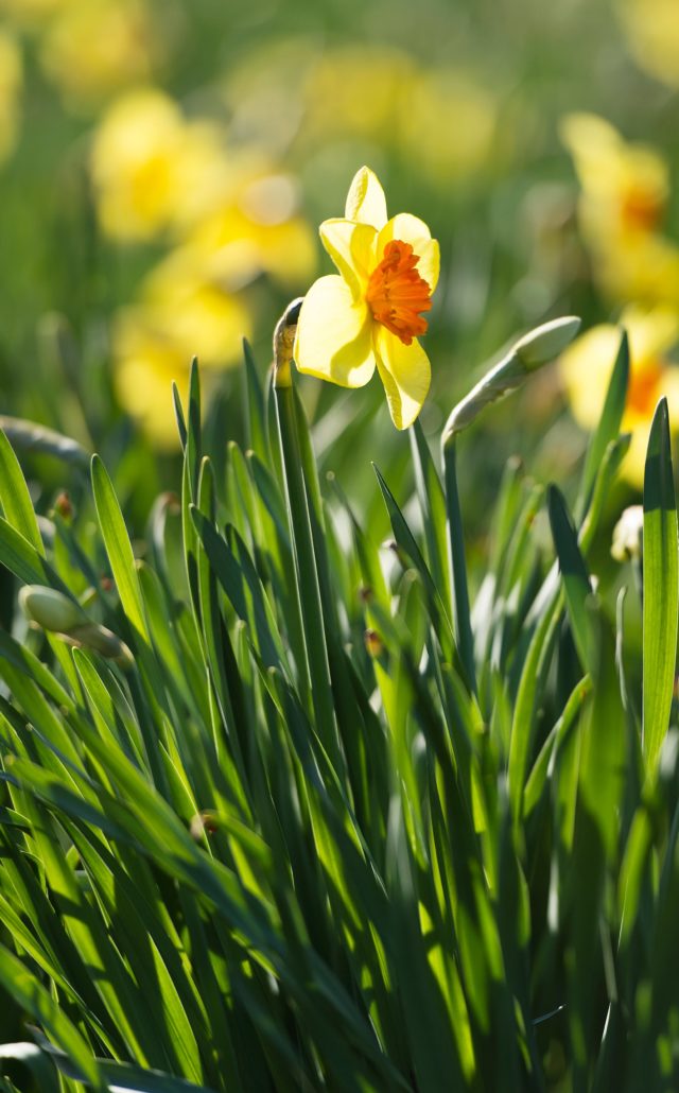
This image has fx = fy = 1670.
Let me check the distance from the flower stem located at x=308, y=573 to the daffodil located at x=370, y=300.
~0.077 m.
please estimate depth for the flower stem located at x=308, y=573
~0.457 m.
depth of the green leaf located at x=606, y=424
~0.525 m.
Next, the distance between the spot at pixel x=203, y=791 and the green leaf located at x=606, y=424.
~0.173 m.
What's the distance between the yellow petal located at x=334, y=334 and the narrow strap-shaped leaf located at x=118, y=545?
~0.088 m.
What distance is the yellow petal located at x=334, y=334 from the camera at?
~0.448 m.
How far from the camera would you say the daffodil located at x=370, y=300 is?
~0.463 m.
